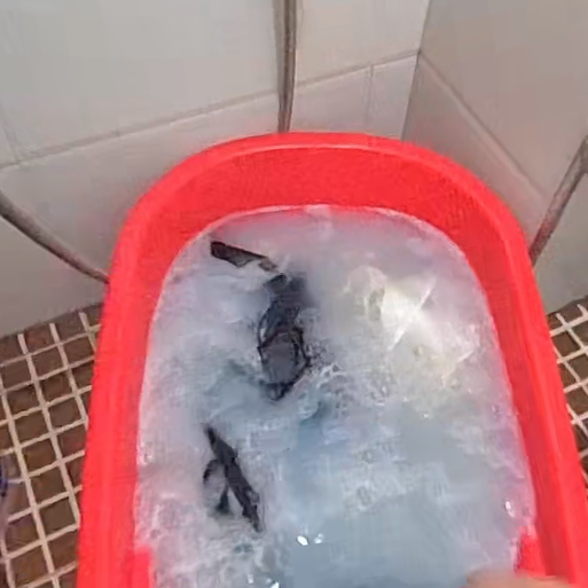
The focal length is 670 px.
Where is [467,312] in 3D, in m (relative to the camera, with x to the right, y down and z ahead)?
(0.215, 0.023, 0.811)

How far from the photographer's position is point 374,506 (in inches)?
26.52

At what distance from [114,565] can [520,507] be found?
1.307ft

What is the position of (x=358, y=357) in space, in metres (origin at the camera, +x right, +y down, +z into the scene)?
(0.076, 0.074, 0.777)

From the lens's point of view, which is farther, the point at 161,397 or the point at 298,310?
the point at 298,310

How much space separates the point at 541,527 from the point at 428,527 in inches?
4.47

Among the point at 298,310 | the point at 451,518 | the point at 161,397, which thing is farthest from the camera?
the point at 298,310

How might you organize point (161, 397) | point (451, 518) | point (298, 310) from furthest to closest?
1. point (298, 310)
2. point (161, 397)
3. point (451, 518)

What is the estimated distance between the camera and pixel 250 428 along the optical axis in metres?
0.722

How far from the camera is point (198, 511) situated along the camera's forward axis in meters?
0.681

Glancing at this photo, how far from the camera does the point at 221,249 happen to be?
86.5 centimetres

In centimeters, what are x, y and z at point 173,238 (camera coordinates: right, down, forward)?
(-14.7, -6.8, 83.6)

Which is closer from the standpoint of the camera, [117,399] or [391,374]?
[117,399]

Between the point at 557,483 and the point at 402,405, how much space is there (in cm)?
17.9

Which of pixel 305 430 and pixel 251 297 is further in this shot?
pixel 251 297

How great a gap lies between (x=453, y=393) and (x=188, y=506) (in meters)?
0.310

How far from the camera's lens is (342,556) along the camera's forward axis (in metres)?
0.649

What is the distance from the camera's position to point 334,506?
0.674 metres

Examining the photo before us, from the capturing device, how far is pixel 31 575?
812 mm

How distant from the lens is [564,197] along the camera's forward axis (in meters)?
0.717

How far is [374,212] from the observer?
889mm

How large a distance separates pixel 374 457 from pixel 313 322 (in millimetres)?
184

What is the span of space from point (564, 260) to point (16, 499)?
898 millimetres
